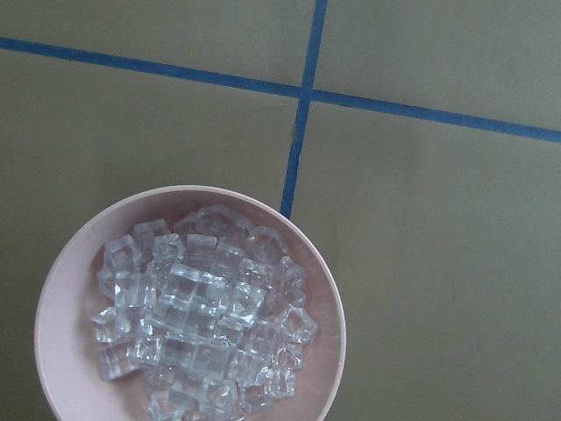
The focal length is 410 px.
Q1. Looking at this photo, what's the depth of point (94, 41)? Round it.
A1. 14 in

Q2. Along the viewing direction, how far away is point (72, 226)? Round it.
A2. 14 in

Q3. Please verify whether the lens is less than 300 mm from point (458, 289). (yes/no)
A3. no

